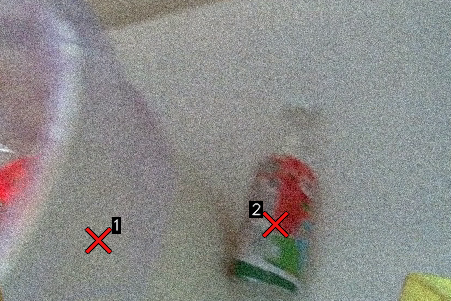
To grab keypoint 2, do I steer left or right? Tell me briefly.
Right!
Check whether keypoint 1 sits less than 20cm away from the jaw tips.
yep
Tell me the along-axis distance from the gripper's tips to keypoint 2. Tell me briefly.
23.4cm ahead.
